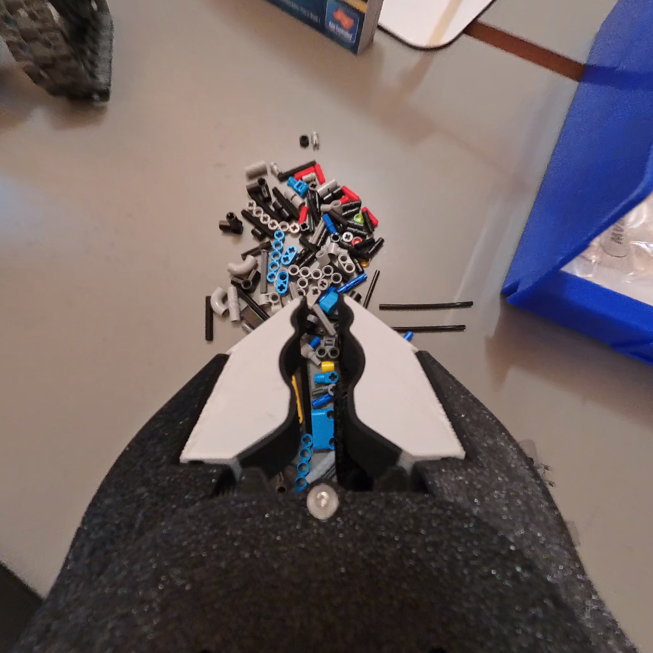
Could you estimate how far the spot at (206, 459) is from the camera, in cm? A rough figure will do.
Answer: 6 centimeters
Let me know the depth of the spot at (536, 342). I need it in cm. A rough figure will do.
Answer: 18 centimeters
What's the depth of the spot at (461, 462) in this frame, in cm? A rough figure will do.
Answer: 6 centimeters
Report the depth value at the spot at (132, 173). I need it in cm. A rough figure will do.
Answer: 21 centimeters
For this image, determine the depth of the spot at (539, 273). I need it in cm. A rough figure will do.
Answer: 14 centimeters
